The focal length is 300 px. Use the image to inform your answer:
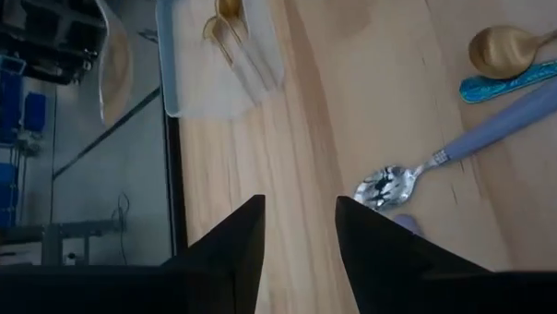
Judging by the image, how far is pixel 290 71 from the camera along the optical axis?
0.346 metres

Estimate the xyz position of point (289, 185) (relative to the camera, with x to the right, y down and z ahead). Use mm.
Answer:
(12, 31, 331)

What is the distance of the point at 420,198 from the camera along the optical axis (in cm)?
24.0

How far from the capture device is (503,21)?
216 millimetres

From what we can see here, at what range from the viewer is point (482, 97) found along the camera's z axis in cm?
21.7

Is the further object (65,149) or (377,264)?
(65,149)

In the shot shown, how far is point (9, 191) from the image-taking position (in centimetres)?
427.5

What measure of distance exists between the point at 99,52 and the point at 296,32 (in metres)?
3.780

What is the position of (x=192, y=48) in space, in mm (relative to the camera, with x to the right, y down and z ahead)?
(-141, -177, 489)

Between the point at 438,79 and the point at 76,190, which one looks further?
the point at 76,190

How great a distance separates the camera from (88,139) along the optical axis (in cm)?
331.2

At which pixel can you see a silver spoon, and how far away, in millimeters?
[387,187], 243 millimeters

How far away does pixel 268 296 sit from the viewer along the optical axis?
0.334 m

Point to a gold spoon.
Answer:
[503, 49]

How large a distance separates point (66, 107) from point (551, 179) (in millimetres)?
4906

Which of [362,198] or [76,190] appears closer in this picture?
[362,198]

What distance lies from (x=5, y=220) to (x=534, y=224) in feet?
18.180

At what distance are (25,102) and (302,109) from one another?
5961 mm

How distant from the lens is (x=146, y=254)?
2.236 meters
